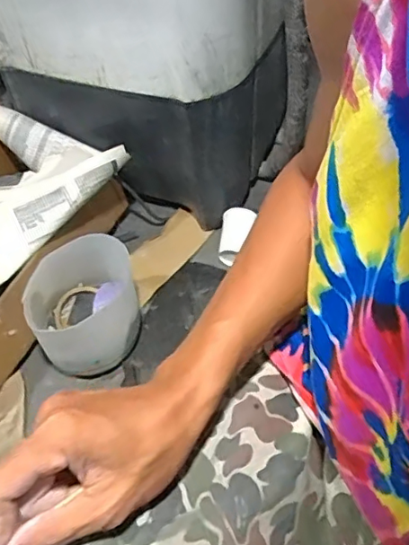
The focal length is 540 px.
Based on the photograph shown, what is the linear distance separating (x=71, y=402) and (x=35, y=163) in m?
0.71

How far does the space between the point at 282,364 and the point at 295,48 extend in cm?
55.3

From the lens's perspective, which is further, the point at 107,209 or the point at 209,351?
the point at 107,209

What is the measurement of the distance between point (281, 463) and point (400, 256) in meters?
0.22

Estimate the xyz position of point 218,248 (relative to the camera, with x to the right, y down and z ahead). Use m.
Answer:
(0.026, -0.049, 0.988)

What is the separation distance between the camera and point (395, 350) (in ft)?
0.94

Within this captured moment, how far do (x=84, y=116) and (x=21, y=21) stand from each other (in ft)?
0.70

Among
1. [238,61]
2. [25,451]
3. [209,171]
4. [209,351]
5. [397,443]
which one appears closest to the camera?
[397,443]

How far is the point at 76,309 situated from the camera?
0.89 meters

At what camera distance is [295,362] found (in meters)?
0.46

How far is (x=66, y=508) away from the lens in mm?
348

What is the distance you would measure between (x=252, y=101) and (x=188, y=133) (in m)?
0.18

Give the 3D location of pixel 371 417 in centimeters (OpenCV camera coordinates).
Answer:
(9.2, 7.7, 31.5)

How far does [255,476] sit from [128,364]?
1.585ft

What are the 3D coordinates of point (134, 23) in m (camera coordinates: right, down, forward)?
(-0.100, -0.355, 0.723)

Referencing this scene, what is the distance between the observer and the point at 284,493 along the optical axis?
0.42 meters

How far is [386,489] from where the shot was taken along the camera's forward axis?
312 millimetres

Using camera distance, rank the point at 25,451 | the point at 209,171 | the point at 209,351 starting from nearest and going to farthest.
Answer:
the point at 25,451 → the point at 209,351 → the point at 209,171

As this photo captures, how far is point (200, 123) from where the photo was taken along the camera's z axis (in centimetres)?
81.1

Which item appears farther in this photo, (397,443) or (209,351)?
(209,351)

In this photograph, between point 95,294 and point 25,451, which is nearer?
point 25,451

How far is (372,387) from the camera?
1.008ft

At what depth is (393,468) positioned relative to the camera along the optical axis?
301 mm
